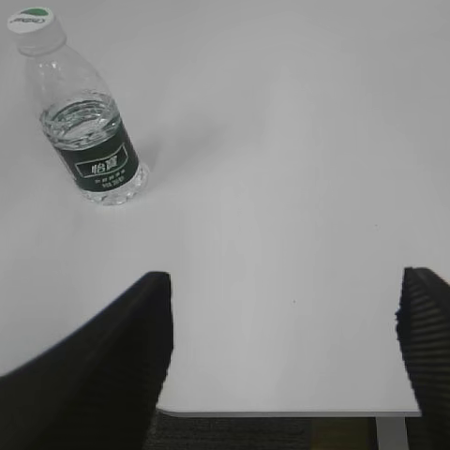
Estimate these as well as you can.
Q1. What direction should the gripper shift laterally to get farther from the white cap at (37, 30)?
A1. right

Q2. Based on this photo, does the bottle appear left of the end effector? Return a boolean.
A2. true

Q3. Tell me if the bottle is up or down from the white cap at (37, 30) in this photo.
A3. down

